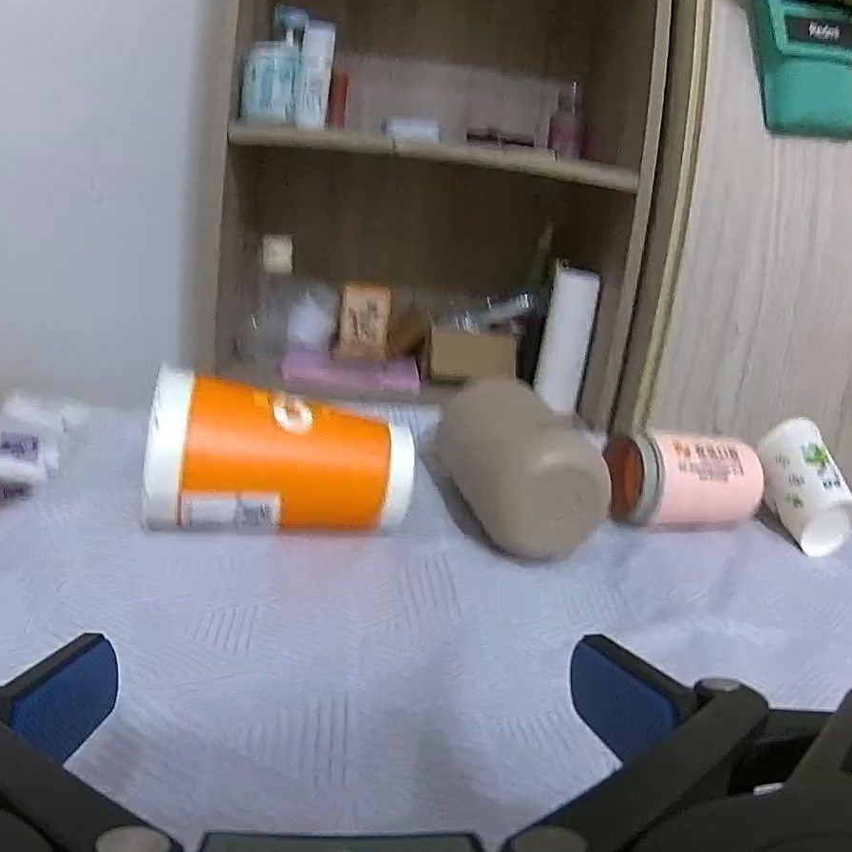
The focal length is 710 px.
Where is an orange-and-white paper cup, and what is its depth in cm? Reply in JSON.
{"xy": [276, 464], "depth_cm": 35.5}
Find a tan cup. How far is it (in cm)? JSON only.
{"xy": [523, 464], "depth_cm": 35.6}
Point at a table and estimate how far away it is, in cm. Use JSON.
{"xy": [329, 640], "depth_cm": 30.4}
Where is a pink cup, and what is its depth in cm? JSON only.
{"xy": [690, 474], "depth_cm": 40.4}
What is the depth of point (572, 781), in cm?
23.5
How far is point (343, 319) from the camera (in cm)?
97.2
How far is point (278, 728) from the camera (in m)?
0.252
